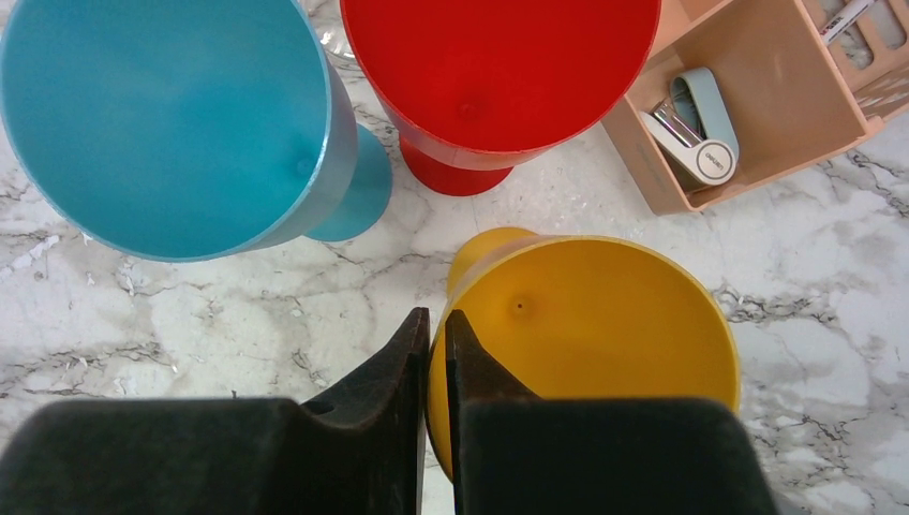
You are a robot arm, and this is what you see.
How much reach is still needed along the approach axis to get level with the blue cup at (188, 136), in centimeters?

6.8

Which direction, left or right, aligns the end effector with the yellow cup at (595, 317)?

right

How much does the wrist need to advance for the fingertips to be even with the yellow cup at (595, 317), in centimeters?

1.1

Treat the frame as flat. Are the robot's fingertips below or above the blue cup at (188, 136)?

below

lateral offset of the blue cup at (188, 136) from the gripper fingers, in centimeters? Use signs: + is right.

-9.7

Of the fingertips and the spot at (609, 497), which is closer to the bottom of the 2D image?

the spot at (609, 497)

